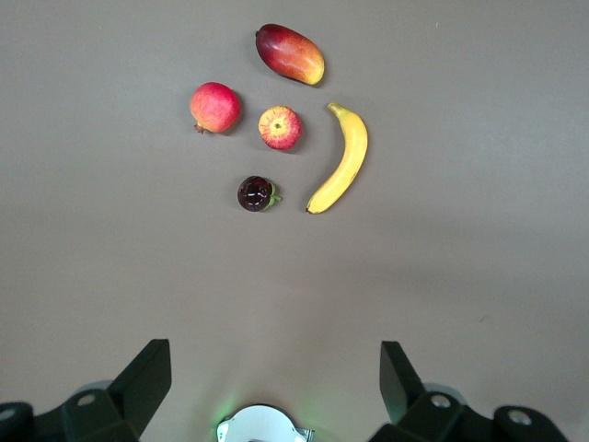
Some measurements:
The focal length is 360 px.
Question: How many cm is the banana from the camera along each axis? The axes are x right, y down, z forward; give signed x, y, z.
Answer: (6.0, -6.1, 60.9)

